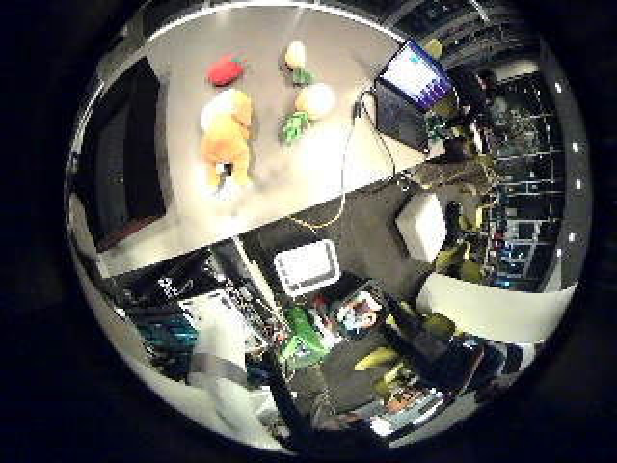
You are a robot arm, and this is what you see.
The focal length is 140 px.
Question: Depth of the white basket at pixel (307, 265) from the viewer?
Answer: 0.921 meters

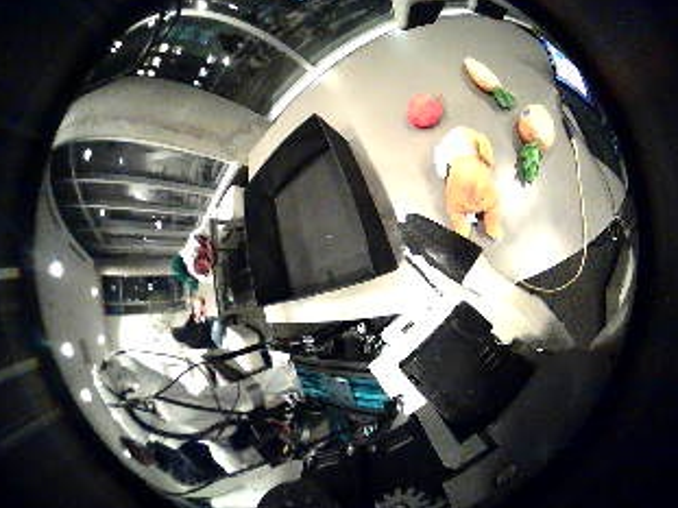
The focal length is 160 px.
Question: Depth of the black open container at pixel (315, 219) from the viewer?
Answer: 0.484 meters

